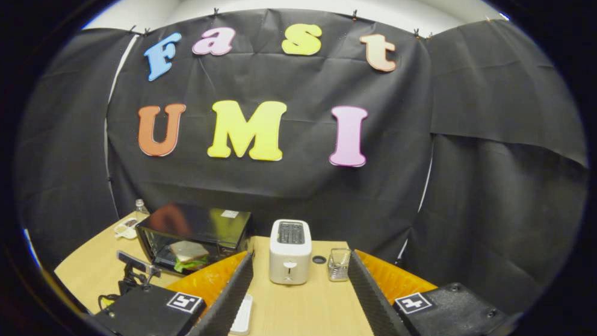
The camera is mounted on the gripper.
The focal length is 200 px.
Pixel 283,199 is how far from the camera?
roughly 852 millimetres
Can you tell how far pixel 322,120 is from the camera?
roughly 824 millimetres
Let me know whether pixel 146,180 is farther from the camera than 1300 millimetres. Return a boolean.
false
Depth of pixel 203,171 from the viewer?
roughly 826 millimetres
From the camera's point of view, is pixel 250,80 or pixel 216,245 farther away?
pixel 250,80
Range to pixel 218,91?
roughly 786 millimetres
